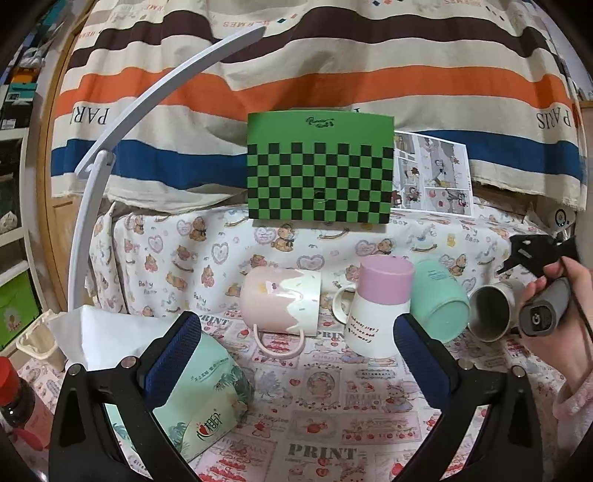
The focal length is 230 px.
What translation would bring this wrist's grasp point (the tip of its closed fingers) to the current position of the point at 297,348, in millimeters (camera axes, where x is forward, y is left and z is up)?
(107, -2, -78)

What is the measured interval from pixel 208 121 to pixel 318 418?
15.72 inches

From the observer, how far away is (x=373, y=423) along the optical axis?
14.8 cm

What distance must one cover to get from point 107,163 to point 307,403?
0.287 meters

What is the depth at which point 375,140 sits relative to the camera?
9.05 inches

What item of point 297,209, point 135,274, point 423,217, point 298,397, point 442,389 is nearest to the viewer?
point 442,389

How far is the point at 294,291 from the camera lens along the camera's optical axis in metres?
0.250

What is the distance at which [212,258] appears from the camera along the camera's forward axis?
32.1 cm

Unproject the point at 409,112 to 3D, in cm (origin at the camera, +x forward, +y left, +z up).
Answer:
(33.9, -21.7, 25.8)

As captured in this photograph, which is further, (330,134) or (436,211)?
(436,211)

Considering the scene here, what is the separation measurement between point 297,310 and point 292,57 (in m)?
0.346

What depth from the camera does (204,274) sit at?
32.8cm

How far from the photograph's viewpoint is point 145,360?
2.50 inches

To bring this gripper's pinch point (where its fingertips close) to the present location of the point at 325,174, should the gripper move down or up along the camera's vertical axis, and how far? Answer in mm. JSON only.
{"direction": "up", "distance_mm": 118}

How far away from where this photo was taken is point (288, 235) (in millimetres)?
294

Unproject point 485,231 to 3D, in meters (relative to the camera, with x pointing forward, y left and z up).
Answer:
(0.263, -0.294, 0.024)

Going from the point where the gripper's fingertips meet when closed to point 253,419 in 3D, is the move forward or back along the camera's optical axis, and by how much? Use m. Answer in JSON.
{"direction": "forward", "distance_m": 0.025}

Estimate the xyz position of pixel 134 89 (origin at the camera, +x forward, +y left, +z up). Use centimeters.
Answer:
(23.4, 26.4, 25.9)

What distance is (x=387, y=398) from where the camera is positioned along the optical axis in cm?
17.4

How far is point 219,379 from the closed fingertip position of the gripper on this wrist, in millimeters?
96

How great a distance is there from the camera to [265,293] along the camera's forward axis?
251 millimetres

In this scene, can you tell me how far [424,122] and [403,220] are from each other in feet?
0.809

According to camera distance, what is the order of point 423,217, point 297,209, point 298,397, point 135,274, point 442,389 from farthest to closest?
1. point 135,274
2. point 423,217
3. point 297,209
4. point 298,397
5. point 442,389

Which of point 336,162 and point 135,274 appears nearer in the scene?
point 336,162

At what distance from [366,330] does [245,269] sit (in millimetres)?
179

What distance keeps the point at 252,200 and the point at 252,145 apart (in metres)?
0.067

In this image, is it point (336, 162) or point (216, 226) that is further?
point (216, 226)
